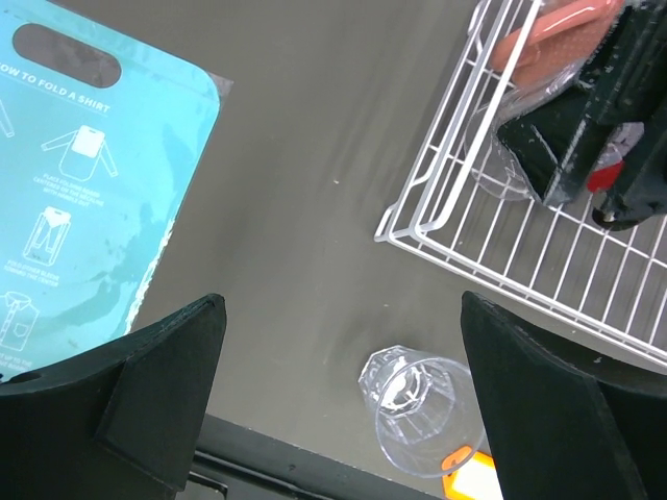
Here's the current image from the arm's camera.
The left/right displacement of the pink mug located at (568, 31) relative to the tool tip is 0.16 m to the right.
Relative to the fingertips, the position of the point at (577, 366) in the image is lower.
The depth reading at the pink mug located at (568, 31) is 0.28 m.
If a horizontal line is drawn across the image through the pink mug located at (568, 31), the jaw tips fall below it.
